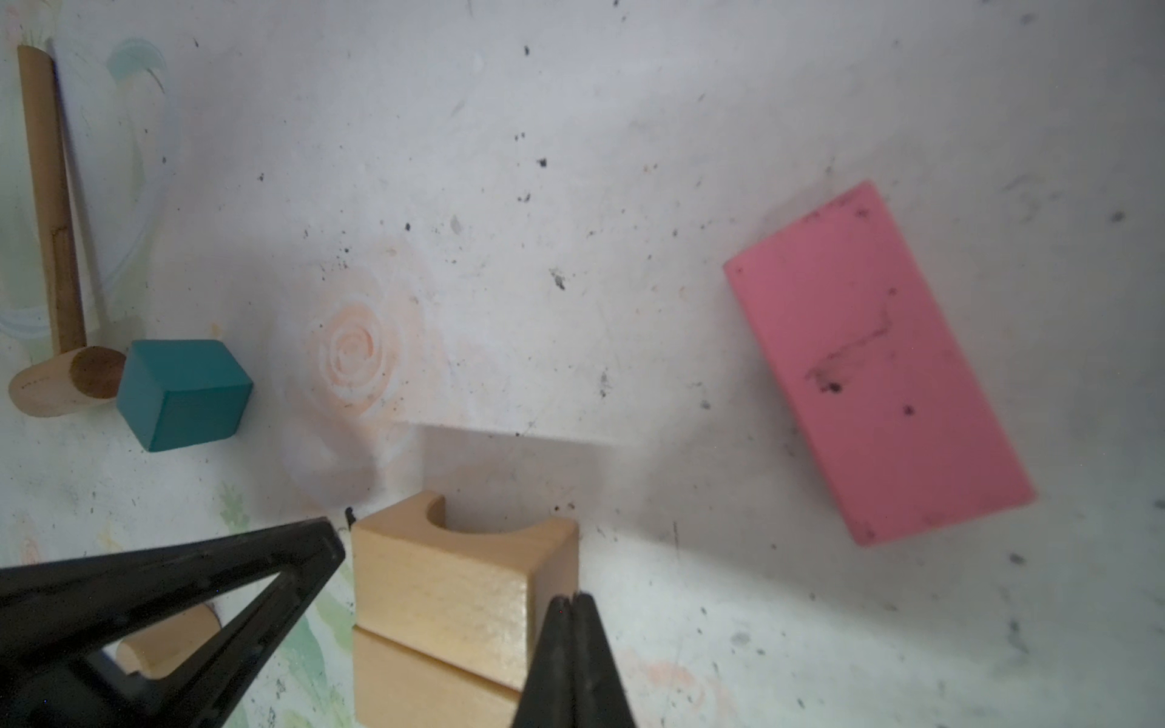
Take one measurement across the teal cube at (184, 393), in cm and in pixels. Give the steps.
Physical size: about 4.1 cm
Edges: (184, 340), (184, 446)
Size in pixels = 446 - 340 = 106 px
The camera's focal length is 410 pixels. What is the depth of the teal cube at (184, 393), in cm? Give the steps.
Depth = focal length * physical size / size in pixels = 410 * 4.1 / 106 = 15.9 cm
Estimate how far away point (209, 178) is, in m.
0.176
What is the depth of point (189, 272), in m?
0.188
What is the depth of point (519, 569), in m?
0.097
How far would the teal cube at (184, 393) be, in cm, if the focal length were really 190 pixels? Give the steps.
Depth = focal length * physical size / size in pixels = 190 * 4.1 / 106 = 7.3 cm
